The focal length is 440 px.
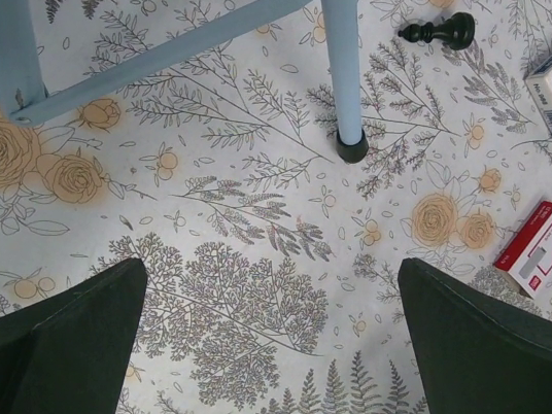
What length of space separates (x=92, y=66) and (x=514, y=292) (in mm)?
346

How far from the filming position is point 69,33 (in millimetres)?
235

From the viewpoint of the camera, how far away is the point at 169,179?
26.1cm

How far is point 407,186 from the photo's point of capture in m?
0.310

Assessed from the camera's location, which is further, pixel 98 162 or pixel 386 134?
pixel 386 134

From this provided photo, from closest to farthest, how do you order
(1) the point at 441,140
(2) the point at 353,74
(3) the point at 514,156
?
(2) the point at 353,74
(1) the point at 441,140
(3) the point at 514,156

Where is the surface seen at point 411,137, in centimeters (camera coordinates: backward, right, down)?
(-30.5, 9.4, -4.8)

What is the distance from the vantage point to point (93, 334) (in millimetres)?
106

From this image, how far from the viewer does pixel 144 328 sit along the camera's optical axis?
269 mm

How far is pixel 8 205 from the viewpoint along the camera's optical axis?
238 millimetres

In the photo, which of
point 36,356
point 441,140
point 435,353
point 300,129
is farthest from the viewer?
point 441,140

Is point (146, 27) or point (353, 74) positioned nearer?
point (353, 74)

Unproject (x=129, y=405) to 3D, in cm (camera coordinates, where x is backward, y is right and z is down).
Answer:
(-27.3, -9.0, 12.2)

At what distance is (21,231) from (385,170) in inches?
8.90

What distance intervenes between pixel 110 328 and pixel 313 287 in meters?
0.197

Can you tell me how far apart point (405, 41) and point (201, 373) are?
25.5 centimetres

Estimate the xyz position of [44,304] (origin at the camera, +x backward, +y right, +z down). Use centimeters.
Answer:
(-10.0, -5.2, 2.2)

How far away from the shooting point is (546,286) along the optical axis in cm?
36.3

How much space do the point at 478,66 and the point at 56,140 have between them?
0.282 metres

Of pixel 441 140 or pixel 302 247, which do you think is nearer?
pixel 302 247

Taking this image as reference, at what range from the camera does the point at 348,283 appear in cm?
30.7

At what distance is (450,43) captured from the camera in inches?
11.50

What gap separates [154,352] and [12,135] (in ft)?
0.487
